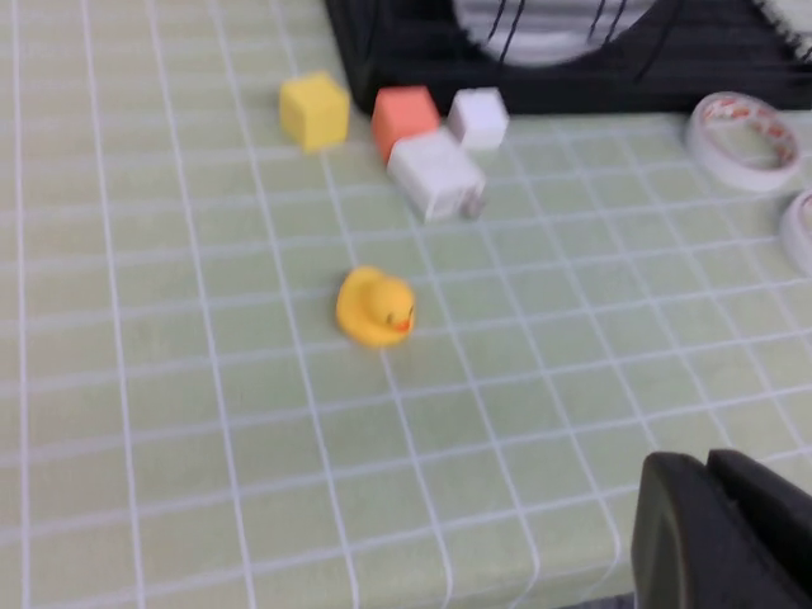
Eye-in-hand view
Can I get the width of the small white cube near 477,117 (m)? Looks like 0.044 meters.
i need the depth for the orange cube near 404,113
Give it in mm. 529 millimeters, roughly.
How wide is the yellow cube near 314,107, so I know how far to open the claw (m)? Probably around 0.053 meters.
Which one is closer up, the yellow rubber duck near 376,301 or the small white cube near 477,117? Closer: the yellow rubber duck
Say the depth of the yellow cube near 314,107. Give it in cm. The camera is 51.2 centimeters from the yellow cube near 314,107.
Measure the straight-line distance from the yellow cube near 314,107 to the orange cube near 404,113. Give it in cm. Roughly 6.2 centimeters.
